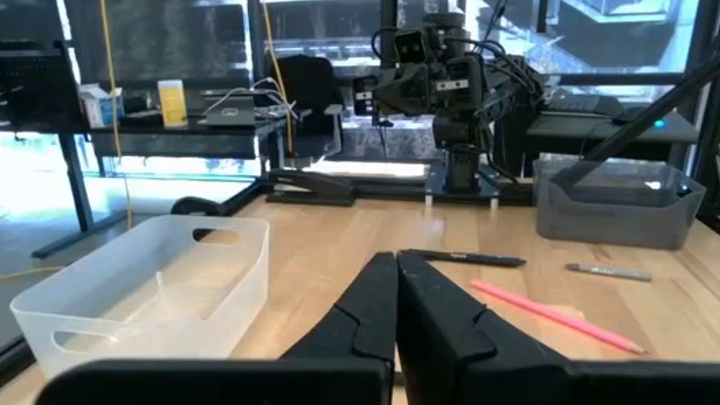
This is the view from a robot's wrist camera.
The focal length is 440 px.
- I'd like to know the distance between point (x=598, y=233) and point (x=237, y=4). (Unit: m)
- 2.879 m
- Say which is nearer to the lens: point (x=121, y=60) or point (x=227, y=282).
- point (x=227, y=282)
- Give me the direct distance from point (x=227, y=282) to point (x=71, y=277). (Unit: m)
- 0.156 m
